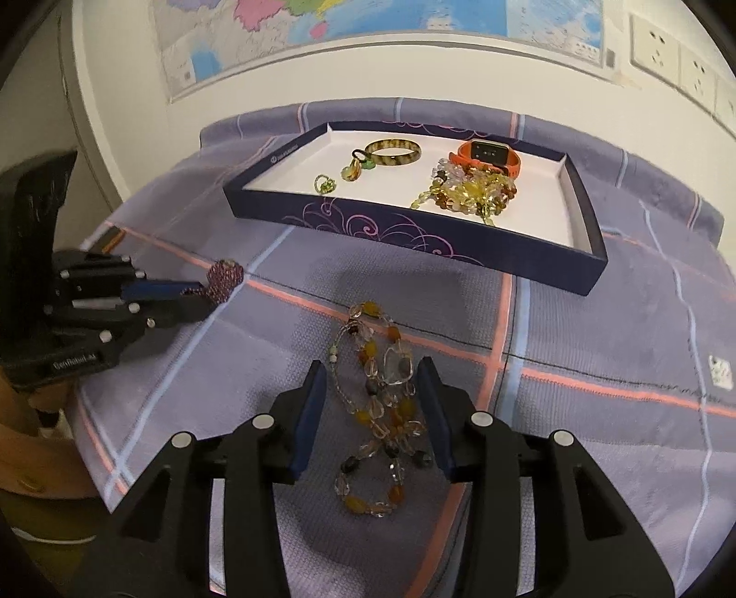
**Question:** Say which is nearer to the lens: the tray at 416,237 or the spot at 554,353. Answer in a sentence.
**Answer:** The nearer one is the spot at 554,353.

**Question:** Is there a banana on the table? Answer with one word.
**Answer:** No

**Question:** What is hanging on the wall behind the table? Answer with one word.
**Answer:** Map

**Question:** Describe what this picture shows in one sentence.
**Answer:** Black robot grippers reach over a table with a purple-grey striped cloth, where a beaded string lies in front of a shallow dark box holding jewelry and a watch with an orange band.

